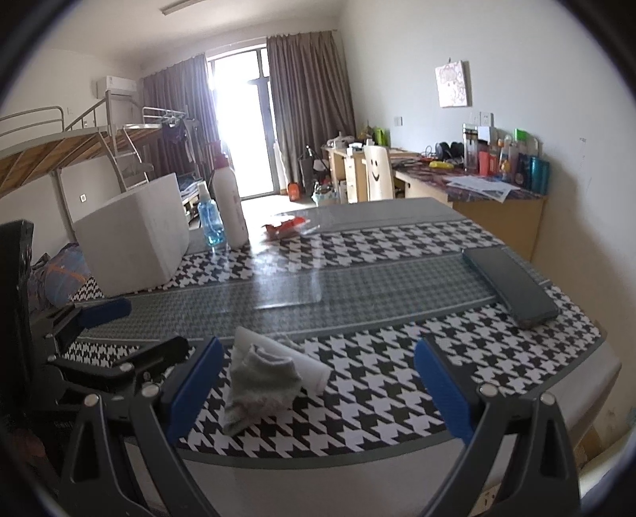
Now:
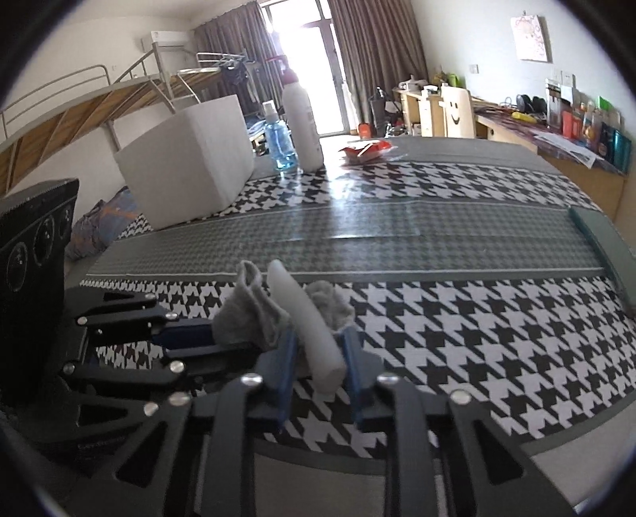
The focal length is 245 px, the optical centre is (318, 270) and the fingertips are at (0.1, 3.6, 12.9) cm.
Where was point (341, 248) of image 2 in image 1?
[260, 316]
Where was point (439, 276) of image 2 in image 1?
[333, 331]
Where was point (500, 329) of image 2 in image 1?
[382, 363]
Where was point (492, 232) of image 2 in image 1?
[382, 290]
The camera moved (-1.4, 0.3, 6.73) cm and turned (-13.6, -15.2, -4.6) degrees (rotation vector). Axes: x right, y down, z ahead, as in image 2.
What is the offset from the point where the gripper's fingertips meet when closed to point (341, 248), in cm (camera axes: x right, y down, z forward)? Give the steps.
In image 1: (260, 316)
Lens distortion: too large to triangulate
Depth by eye: about 20.5 cm
Right of the camera = (x - centre x) * depth / focal length = (341 - 318) * 20.5 / 245 = 1.9 cm
Down from the camera = (y - centre y) * depth / focal length = (248 - 270) * 20.5 / 245 = -1.8 cm
Offset = (right, down, depth) - fingertips = (1.9, -1.8, 20.5) - (0.1, 3.6, 12.9) = (1.8, -5.4, 7.6) cm
Is that point where the fingertips would close? no
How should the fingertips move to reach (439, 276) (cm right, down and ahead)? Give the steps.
In image 1: (333, 331)
Lens distortion: too large to triangulate
Depth by eye: about 16.0 cm
Right of the camera: about 8.7 cm
Down from the camera: about 0.4 cm
Offset = (right, down, depth) - fingertips = (8.7, 0.4, 16.0) - (0.1, 3.6, 12.9) = (8.6, -3.2, 3.1) cm
Is that point where the fingertips would close? no
